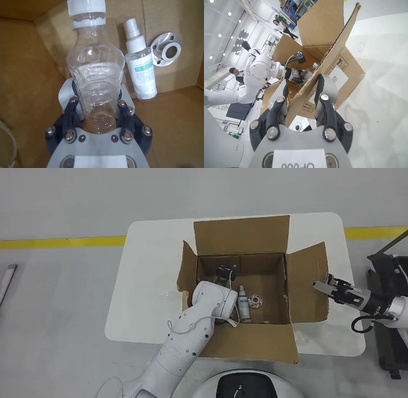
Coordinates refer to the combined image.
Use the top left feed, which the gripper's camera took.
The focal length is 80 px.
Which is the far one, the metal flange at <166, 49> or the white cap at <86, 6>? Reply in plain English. Comparing the metal flange at <166, 49> with the white cap at <86, 6>, the object at greater depth is the metal flange.
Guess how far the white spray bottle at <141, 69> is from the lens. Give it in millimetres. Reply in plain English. The depth of the white spray bottle at <141, 69> is 109 millimetres.
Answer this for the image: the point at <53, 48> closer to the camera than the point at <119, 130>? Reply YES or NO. NO
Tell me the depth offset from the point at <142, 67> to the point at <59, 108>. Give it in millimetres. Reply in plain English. The distance from the camera to the point at <59, 108> minus the distance to the point at <142, 67> comes out to 38 millimetres.
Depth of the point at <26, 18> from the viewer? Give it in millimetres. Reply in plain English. The distance between the camera and the point at <26, 18> comes out to 107 millimetres.
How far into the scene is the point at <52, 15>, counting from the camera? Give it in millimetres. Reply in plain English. The distance between the camera and the point at <52, 15> comes out to 116 millimetres.
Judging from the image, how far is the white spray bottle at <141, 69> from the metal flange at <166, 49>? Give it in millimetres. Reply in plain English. A string stretched from the white spray bottle at <141, 69> to the metal flange at <166, 49> would measure 50 millimetres.
